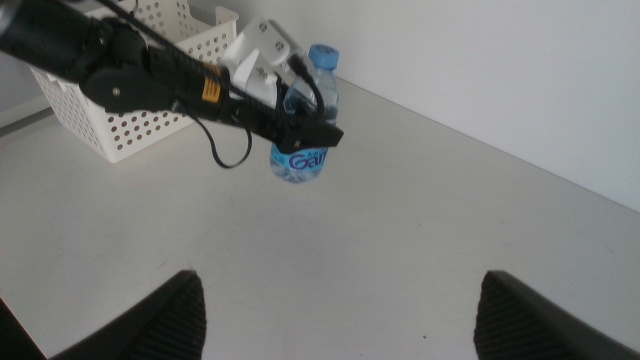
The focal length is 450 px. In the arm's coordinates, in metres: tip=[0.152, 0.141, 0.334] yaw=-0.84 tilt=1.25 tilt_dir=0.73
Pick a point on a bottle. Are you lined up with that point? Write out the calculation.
Bottle: pixel (296, 166)
Where the gripper would land if lowered straight down: below the image
Gap right in the image ≈ -0.031 m
Gap up in the image ≈ 0.331 m
Image right, in the arm's axes = (cos(yaw), sin(yaw)) = (cos(-0.84), sin(-0.84)) = (0.667, -0.745)
Image up, in the arm's axes = (-sin(yaw), cos(yaw)) = (0.745, 0.667)
Move = gap right × image right + gap up × image up = -0.031 × (0.667, -0.745) + 0.331 × (0.745, 0.667) = (0.226, 0.244) m
Target = tip + move = (0.152, 0.141) + (0.226, 0.244) = (0.378, 0.385) m
Length of the move = √(0.226² + 0.244²) = 0.333 m
Lined up (within 0.02 m)? 0.333 ≥ 0.02, so no
